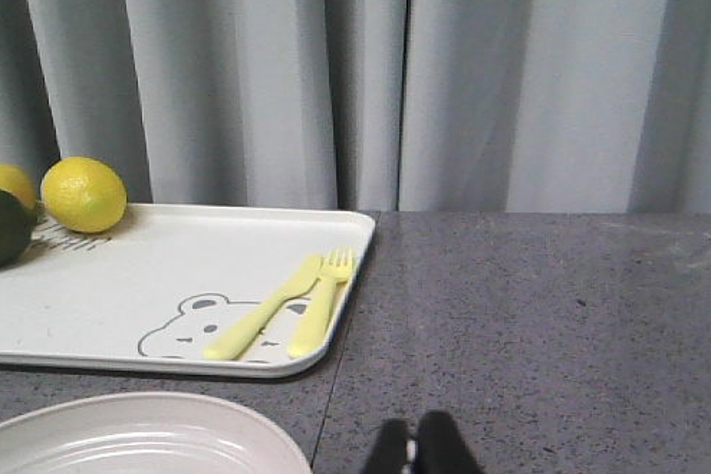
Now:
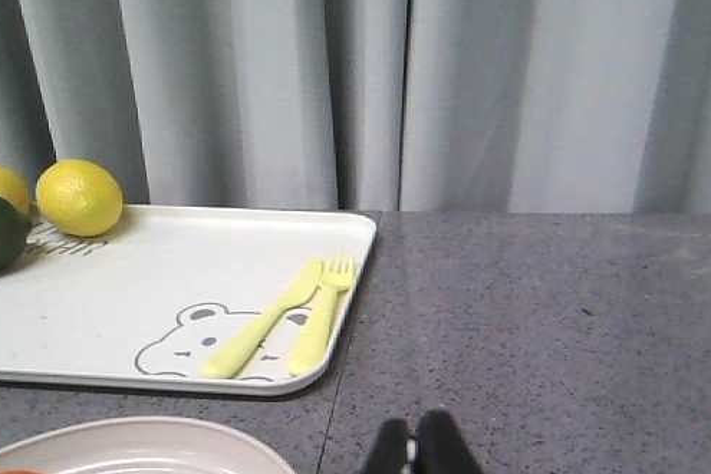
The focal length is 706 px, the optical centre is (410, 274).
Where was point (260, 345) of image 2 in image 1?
[260, 332]
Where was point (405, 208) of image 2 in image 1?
[404, 208]
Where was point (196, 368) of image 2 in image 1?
[197, 353]
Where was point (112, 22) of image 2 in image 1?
[118, 24]
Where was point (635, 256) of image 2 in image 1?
[629, 252]
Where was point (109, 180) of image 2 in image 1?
[113, 177]
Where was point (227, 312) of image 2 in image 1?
[228, 302]
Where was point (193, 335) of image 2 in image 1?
[194, 323]
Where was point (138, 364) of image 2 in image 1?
[141, 348]
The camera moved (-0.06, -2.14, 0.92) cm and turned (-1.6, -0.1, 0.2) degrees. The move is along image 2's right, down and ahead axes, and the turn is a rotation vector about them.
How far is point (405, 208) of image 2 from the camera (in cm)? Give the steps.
Same point in image 1: (404, 208)
Lens distortion: small
Corrected for the turn = (404, 208) rotated by (1.6, 0.1, -0.2) degrees = (405, 188)
Disparity in y = 188 - 208 = -20 px
Pixels from centre = 188 - 274 = -86 px
Depth = (focal length × move down - pixels from centre × move ahead) / disparity = (706 × (-2.14) - (-86) × 0.92) / (-20) = (-1510.84 - (-79.12)) / (-20) = -1431.72 / (-20) = 71.6 cm
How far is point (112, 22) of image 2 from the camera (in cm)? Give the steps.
Same point in image 1: (118, 24)
Lens distortion: small
Corrected for the turn = (118, 24) rotated by (1.6, 0.1, -0.2) degrees = (116, 3)
Disparity in y = 3 - 22 = -19 px
Pixels from centre = 3 - 274 = -271 px
Depth = (focal length × move down - pixels from centre × move ahead) / disparity = (706 × (-2.14) - (-271) × 0.92) / (-19) = (-1510.84 - (-249.32)) / (-19) = -1261.52 / (-19) = 66.4 cm
